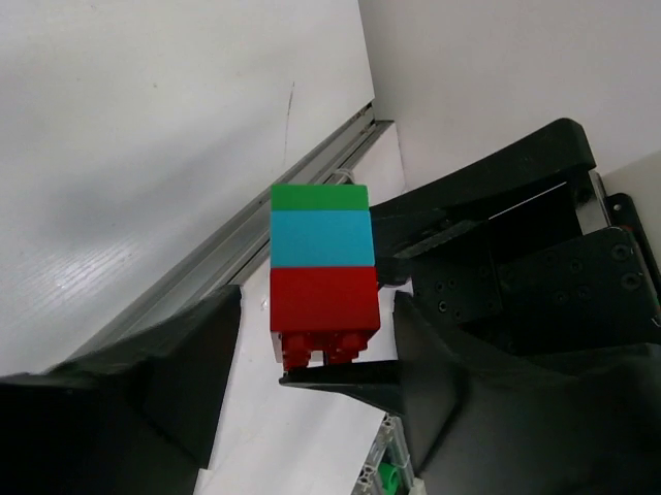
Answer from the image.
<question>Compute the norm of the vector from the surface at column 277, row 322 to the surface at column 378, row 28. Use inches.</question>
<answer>25.7 inches</answer>
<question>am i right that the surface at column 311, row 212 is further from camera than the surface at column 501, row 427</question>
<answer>yes</answer>
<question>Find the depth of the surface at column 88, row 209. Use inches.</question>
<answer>11.2 inches</answer>
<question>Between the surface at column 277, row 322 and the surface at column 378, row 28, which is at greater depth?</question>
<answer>the surface at column 378, row 28</answer>
